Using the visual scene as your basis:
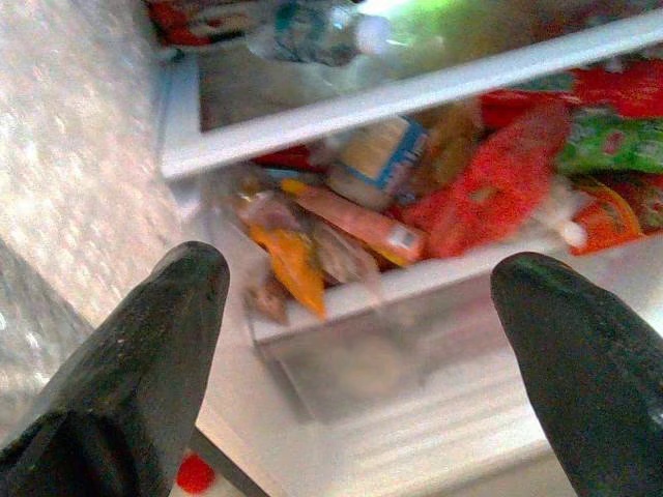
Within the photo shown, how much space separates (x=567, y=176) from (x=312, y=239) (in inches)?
10.74

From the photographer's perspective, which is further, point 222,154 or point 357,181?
point 357,181

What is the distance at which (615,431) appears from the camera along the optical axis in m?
0.063

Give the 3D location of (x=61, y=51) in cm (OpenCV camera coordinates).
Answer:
(-11.6, -8.4, 17.8)

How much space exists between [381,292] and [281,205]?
142mm

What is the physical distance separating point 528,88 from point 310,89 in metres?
0.233

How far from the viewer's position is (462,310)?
0.527m

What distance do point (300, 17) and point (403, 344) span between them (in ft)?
1.287

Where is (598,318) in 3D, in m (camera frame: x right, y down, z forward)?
(0.043, 0.011, 0.068)

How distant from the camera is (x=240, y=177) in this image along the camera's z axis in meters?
0.462

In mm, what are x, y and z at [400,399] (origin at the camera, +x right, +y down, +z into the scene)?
(98, 228, 637)

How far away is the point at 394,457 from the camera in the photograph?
60.2 cm

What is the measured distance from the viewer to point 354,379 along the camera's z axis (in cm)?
57.0

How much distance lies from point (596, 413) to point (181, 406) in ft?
0.227

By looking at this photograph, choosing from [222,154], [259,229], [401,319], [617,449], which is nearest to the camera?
[617,449]

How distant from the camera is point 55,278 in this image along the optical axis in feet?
0.533

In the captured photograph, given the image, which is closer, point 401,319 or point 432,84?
point 432,84

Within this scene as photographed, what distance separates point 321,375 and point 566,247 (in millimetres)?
324

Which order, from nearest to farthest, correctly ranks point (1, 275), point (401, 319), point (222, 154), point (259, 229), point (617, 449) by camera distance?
1. point (617, 449)
2. point (1, 275)
3. point (222, 154)
4. point (259, 229)
5. point (401, 319)

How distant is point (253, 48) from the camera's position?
0.412 m

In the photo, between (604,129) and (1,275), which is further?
(604,129)

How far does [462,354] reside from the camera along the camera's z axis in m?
0.604

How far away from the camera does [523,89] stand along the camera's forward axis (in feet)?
1.401
